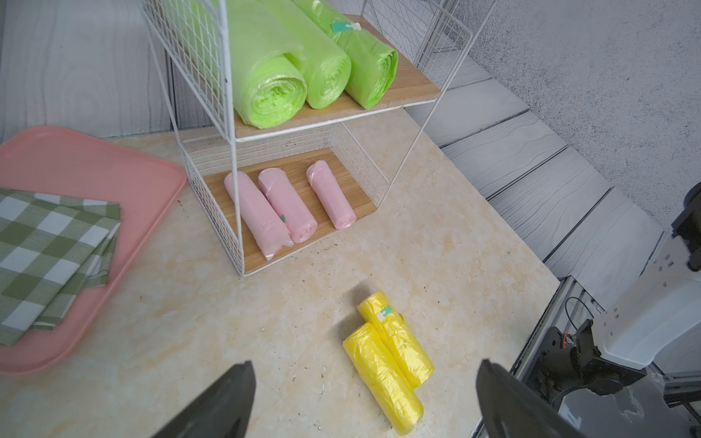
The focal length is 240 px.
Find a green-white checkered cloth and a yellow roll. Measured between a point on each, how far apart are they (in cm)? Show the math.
Green-white checkered cloth: pixel (81, 224), depth ≈ 32.1 cm
Yellow roll: pixel (380, 373), depth ≈ 33.0 cm
Gap in the image plane ≈ 43.5 cm
Depth gap = 33.0 − 32.1 = 0.9 cm
Total distance = √(gap in the image plane² + depth gap²) = √(43.5² + 0.9²) = 43.5 cm
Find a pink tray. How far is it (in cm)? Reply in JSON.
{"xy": [132, 183], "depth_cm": 38.0}
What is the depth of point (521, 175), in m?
0.68
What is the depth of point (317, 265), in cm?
42.5
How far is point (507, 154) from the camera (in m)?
0.68
